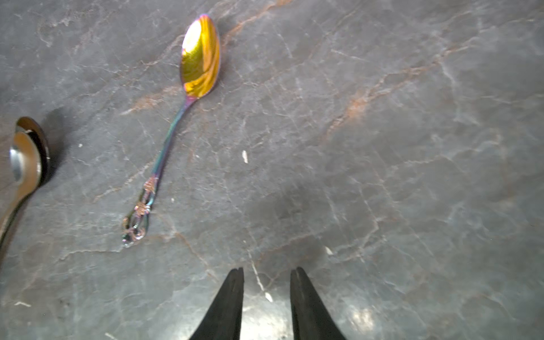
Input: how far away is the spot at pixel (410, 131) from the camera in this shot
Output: ~127 millimeters
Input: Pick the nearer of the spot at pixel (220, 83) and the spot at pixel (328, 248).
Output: The spot at pixel (328, 248)
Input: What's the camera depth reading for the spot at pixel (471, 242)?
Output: ~114 millimeters
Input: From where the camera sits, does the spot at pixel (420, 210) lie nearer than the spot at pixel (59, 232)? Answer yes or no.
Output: Yes
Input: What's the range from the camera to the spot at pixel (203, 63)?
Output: ~140 millimeters
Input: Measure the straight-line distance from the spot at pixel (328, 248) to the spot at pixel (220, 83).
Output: ~139 millimeters
